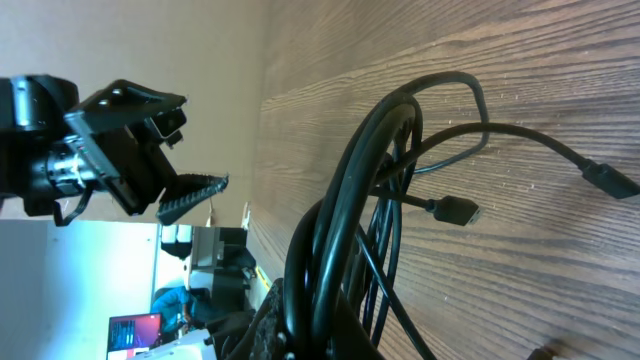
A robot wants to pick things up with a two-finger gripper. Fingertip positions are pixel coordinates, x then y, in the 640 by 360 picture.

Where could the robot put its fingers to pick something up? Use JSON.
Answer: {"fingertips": [[463, 158], [480, 113]]}

